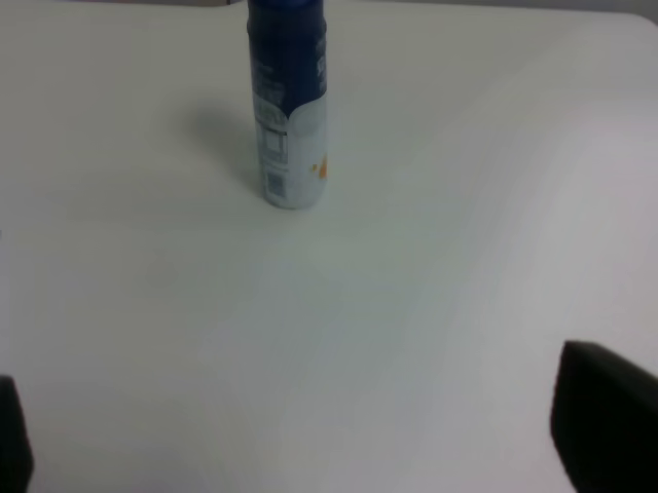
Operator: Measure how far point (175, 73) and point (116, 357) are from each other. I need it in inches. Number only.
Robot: 10.5
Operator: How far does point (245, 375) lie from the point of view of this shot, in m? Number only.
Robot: 0.383
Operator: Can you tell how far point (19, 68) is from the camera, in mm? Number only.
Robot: 543
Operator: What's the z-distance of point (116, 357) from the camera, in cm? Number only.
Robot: 39.0
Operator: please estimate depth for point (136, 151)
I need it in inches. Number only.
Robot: 19.3
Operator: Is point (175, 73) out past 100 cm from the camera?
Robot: No
